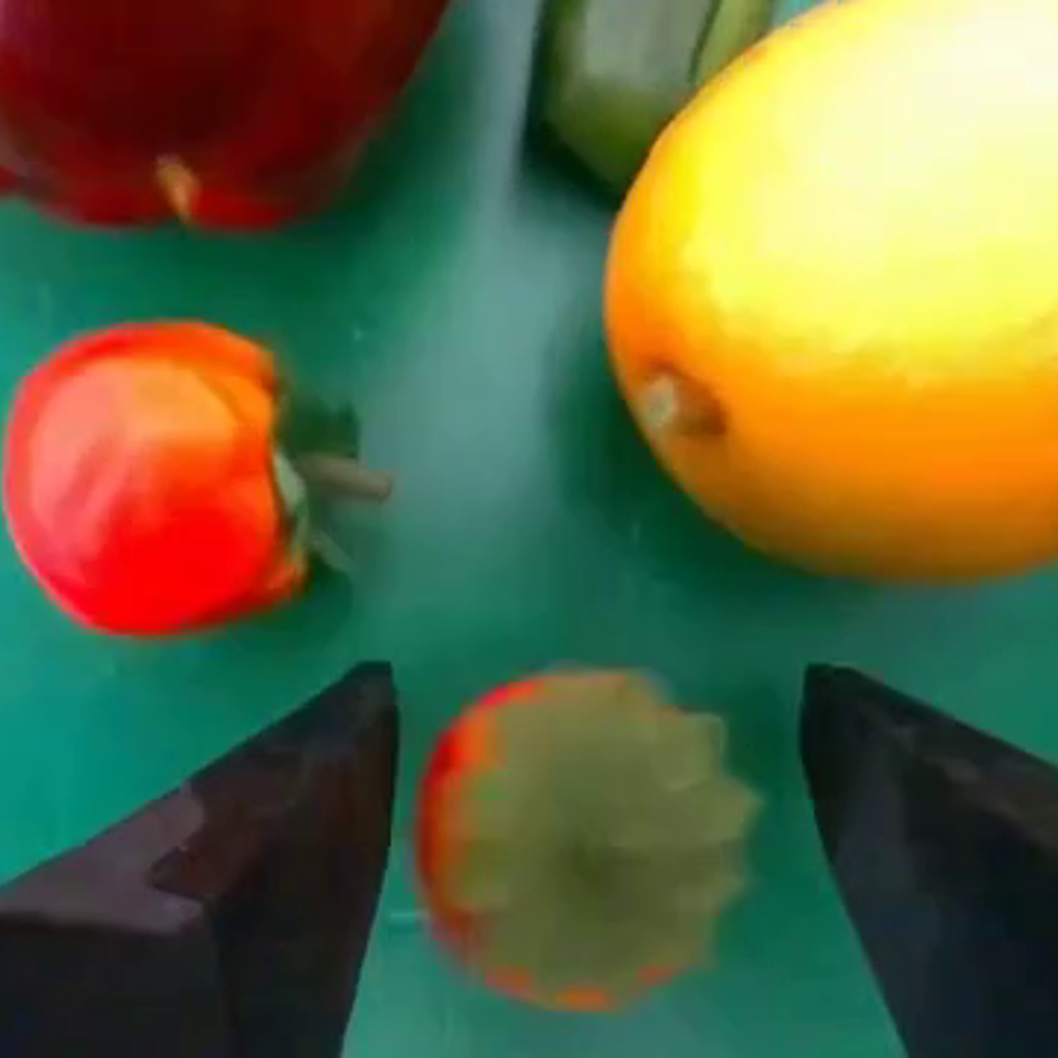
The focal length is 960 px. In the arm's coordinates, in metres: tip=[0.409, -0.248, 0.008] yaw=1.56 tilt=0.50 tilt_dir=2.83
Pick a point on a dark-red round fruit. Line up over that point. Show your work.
Dark-red round fruit: at (113, 107)
Where the gripper would land: (604, 704)
Gap right in the image ~ -0.047 m
Gap up in the image ~ 0.047 m
Image right, in the arm's axes = (cos(yaw), sin(yaw)) = (cos(1.56), sin(1.56)) = (0.011, 1.000)
Image up, in the arm's axes = (-sin(yaw), cos(yaw)) = (-1.000, 0.011)
Move = gap right * image right + gap up * image up = -0.047 * (0.011, 1.000) + 0.047 * (-1.000, 0.011) = (-0.048, -0.046) m
New position = tip + move = (0.409, -0.248) + (-0.048, -0.046) = (0.361, -0.294) m
Length of the move = sqrt((-0.048)**2 + (-0.046)**2) = 0.066 m
Already lined up (within 0.02 m)? 0.066 >= 0.02, so no
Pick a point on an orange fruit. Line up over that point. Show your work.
Orange fruit: at (1027, 280)
Where the gripper would land: (604, 704)
Gap right in the image ~ 0.021 m
Gap up in the image ~ 0.033 m
Image right, in the arm's axes = (cos(yaw), sin(yaw)) = (cos(1.56), sin(1.56)) = (0.011, 1.000)
Image up, in the arm's axes = (-sin(yaw), cos(yaw)) = (-1.000, 0.011)
Move = gap right * image right + gap up * image up = 0.021 * (0.011, 1.000) + 0.033 * (-1.000, 0.011) = (-0.033, 0.021) m
New position = tip + move = (0.409, -0.248) + (-0.033, 0.021) = (0.376, -0.227) m
Length of the move = sqrt((-0.033)**2 + 0.021**2) = 0.039 m
Already lined up (within 0.02 m)? 0.039 >= 0.02, so no
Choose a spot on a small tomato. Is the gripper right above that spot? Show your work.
Small tomato: at (580, 833)
Where the gripper would land: (604, 704)
Gap right in the image ~ -0.007 m
Gap up in the image ~ -0.011 m
Image right, in the arm's axes = (cos(yaw), sin(yaw)) = (cos(1.56), sin(1.56)) = (0.011, 1.000)
Image up, in the arm's axes = (-sin(yaw), cos(yaw)) = (-1.000, 0.011)
Move = gap right * image right + gap up * image up = -0.007 * (0.011, 1.000) + (-0.011) * (-1.000, 0.011) = (0.011, -0.007) m
New position = tip + move = (0.409, -0.248) + (0.011, -0.007) = (0.420, -0.255) m
Length of the move = sqrt(0.011**2 + (-0.007)**2) = 0.013 m
Lined up (within 0.02 m)? 0.013 < 0.02, so yes
